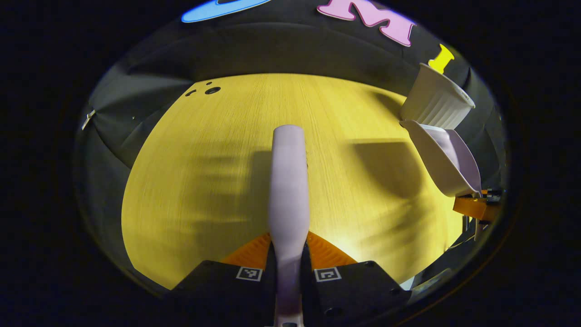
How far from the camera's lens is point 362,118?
290 millimetres

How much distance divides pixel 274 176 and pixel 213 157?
5.56 inches

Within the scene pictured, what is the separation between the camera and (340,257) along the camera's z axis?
8.2 centimetres

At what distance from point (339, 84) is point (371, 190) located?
400 mm

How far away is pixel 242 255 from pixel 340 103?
0.377 metres

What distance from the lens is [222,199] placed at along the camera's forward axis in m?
0.173

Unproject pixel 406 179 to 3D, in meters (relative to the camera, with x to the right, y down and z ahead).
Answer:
(0.225, 0.029, 0.212)

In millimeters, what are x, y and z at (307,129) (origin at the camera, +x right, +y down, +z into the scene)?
(31, -75, 253)

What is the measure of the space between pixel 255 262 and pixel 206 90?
48.4 cm

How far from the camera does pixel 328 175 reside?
0.206 m

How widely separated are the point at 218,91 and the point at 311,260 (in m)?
0.450

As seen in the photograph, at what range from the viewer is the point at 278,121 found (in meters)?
0.257

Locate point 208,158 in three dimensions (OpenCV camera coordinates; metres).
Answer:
(-0.128, -0.014, 0.204)

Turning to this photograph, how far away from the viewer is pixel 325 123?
0.267 metres

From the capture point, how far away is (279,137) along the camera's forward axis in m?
0.137

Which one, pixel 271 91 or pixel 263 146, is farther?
pixel 271 91

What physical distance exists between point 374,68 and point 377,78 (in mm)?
60

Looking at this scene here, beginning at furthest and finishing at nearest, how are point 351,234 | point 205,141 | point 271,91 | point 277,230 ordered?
point 271,91 → point 205,141 → point 351,234 → point 277,230

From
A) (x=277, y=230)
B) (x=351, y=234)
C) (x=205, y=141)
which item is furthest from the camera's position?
(x=205, y=141)

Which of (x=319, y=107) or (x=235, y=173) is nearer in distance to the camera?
(x=235, y=173)

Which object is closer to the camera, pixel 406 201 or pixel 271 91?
pixel 406 201

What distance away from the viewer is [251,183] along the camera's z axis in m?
0.190

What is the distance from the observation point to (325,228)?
16.5 centimetres
